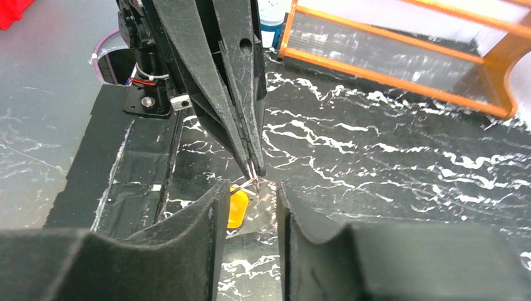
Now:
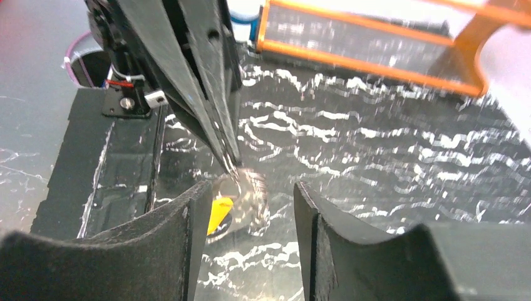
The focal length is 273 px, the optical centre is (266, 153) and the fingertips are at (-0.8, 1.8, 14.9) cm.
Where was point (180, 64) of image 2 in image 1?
[210, 71]
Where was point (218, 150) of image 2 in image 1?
[243, 158]
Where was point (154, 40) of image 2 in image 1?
[188, 46]
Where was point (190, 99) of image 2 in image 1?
[219, 107]
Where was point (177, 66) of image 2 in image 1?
[208, 73]
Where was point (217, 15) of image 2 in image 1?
[250, 24]
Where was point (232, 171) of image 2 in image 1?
[255, 180]
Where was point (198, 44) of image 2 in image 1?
[230, 53]
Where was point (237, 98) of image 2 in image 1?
[261, 107]
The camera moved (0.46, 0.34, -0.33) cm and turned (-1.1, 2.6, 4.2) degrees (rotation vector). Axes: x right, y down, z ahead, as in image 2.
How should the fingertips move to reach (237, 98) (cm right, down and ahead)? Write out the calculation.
In image 1: (261, 107)
Lens distortion: small
With the camera's turn undone = (261, 107) rotated by (1.1, -2.6, -4.2) degrees = (245, 102)
Parallax in x = 245 − 237 = 8 px, too small to triangulate
Depth by eye ≈ 21.9 cm
Right of the camera = (x − centre x) × depth ÷ focal length = (237 − 266) × 21.9 ÷ 273 = -2.3 cm
Down from the camera = (y − centre y) × depth ÷ focal length = (98 − 153) × 21.9 ÷ 273 = -4.4 cm
Offset = (right, down, depth) − fingertips = (-2.3, -4.4, 21.9) − (-0.8, 1.8, 14.9) = (-1.5, -6.2, 7.0) cm
Between the fingers? no
